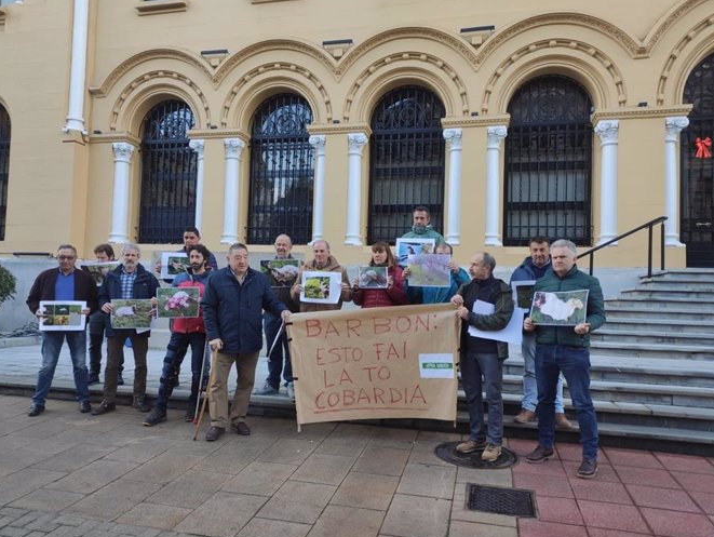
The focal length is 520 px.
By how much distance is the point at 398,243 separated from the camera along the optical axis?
6.30m

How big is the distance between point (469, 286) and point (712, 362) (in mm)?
4304

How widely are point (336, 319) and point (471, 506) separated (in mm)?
2248

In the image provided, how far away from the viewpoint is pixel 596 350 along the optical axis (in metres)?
7.76

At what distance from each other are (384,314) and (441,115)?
733 centimetres

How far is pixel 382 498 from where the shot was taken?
13.2ft

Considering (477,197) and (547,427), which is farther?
(477,197)

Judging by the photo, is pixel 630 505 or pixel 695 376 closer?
pixel 630 505

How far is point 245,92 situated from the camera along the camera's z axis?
11914mm

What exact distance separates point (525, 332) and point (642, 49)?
7.68 meters

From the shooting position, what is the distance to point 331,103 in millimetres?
11451

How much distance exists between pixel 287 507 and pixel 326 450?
1.24 meters

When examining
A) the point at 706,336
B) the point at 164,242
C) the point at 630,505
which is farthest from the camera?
the point at 164,242

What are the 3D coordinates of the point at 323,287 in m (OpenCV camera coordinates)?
(-0.38, 0.22, 5.90)

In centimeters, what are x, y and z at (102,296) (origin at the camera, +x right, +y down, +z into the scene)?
(-319, 35, 646)

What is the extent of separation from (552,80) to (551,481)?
29.9ft

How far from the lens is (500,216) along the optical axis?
35.6ft

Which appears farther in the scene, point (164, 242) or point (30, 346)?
point (164, 242)

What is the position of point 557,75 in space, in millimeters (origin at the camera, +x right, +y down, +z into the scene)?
(4211, -4053, 10944)

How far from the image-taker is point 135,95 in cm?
1255

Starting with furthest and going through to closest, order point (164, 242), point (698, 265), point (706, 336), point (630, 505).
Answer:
1. point (164, 242)
2. point (698, 265)
3. point (706, 336)
4. point (630, 505)

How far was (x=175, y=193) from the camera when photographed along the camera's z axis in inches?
503

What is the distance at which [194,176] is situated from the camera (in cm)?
1264
